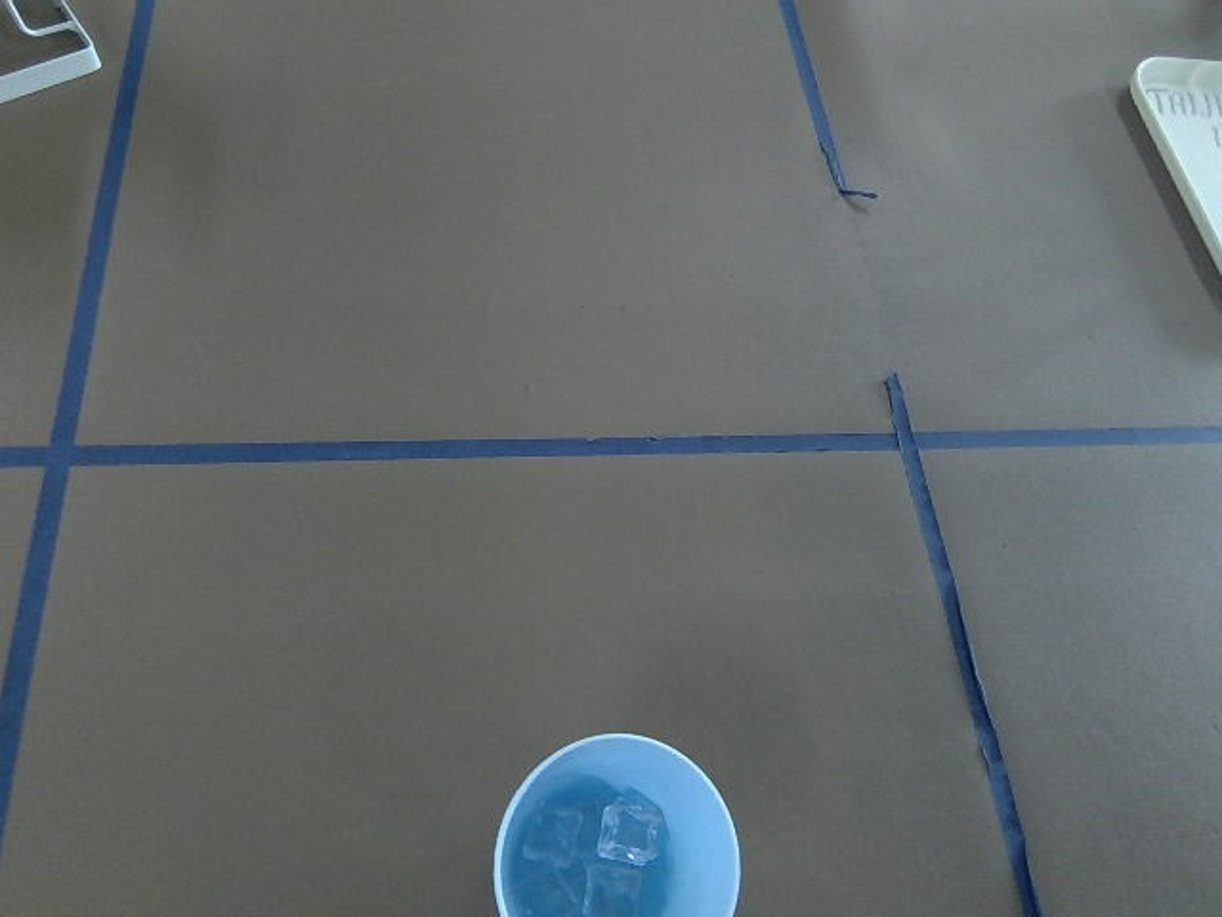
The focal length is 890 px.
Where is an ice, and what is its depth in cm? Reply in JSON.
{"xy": [631, 839], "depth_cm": 32.8}
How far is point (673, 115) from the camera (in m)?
0.538
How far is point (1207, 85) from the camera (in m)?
0.633
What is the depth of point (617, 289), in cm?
47.5
